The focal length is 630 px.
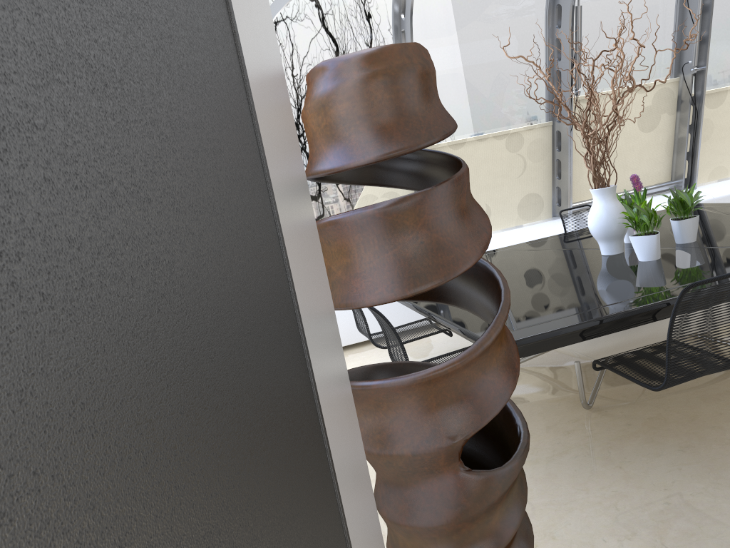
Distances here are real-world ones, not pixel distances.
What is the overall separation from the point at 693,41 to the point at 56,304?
7.32 metres

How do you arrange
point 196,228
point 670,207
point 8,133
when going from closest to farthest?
point 8,133
point 196,228
point 670,207

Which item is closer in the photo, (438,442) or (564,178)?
(438,442)

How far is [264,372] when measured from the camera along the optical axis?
0.41 meters

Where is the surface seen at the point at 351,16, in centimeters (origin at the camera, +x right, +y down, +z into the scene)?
(-11, -224, 551)

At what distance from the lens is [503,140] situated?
633 cm

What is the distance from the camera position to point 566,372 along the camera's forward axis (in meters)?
4.29

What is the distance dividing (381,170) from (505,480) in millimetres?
867

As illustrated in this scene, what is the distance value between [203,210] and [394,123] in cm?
111

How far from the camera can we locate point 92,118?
0.23m

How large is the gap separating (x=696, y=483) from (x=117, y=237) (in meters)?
3.04

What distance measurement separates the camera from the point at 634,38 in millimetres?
3397

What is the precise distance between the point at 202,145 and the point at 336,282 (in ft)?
3.67

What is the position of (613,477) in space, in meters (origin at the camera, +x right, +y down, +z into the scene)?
(1.13, 0.93, 2.88)

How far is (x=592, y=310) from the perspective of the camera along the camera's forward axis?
2872 mm

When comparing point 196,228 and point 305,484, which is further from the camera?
point 305,484

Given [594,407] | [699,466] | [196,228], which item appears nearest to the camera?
[196,228]

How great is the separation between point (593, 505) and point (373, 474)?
3.82ft

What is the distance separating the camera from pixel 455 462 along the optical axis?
1472mm

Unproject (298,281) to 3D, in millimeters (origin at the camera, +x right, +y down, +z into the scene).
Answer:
(-76, 9, 722)

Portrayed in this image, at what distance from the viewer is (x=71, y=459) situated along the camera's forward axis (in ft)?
0.59

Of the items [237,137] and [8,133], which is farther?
[237,137]

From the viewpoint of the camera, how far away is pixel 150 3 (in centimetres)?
32
